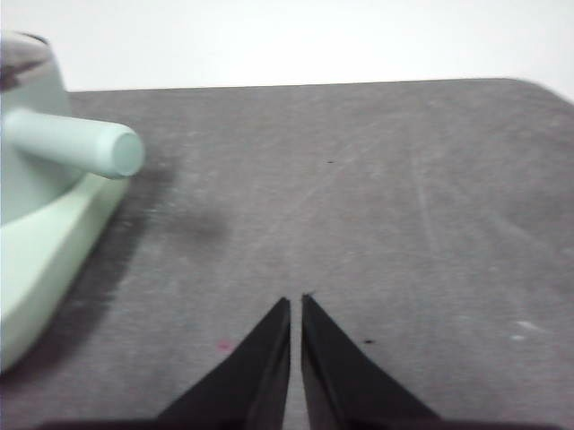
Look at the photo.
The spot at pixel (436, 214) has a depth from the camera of 14.4 inches.
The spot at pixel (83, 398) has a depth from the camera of 8.8 inches.
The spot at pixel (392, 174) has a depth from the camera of 16.9 inches.
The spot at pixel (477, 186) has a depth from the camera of 16.0 inches.
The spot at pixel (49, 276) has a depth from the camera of 9.3 inches.
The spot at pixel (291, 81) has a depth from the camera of 27.0 inches.
